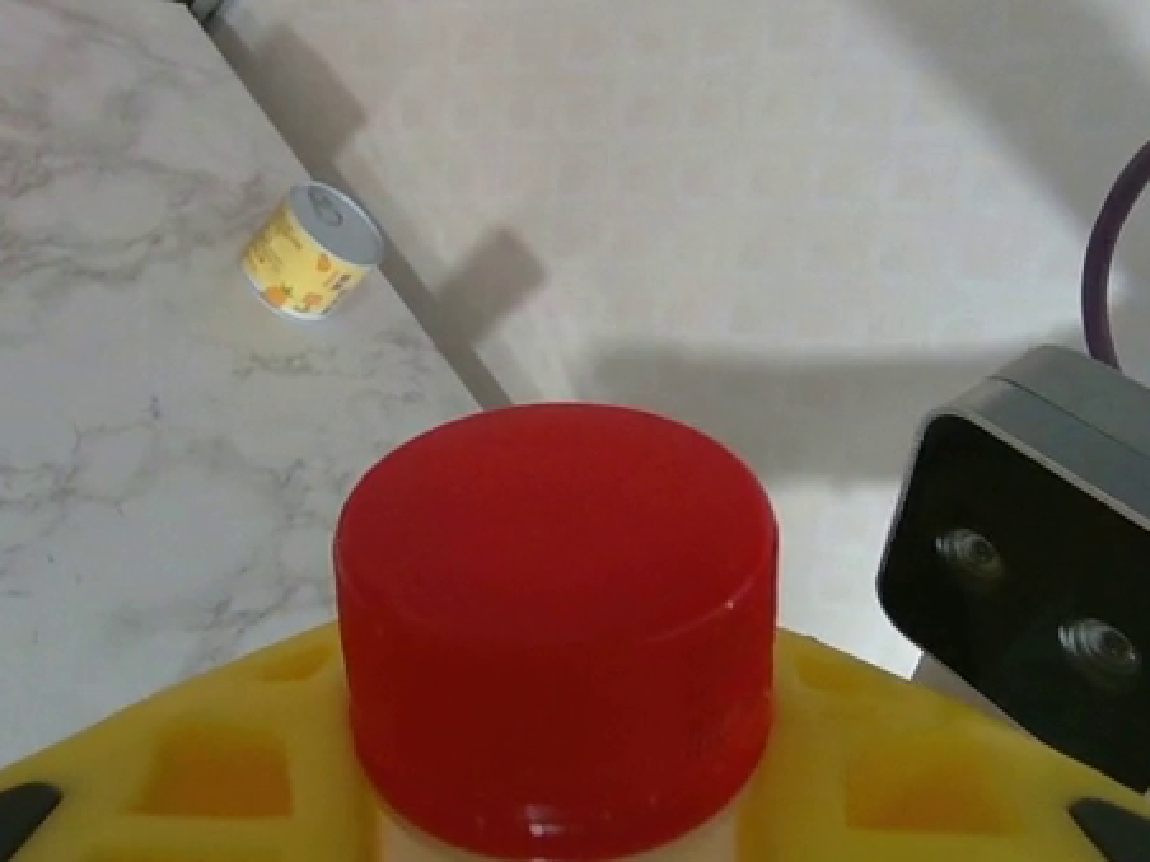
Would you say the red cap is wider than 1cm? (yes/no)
Yes
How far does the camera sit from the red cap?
7cm
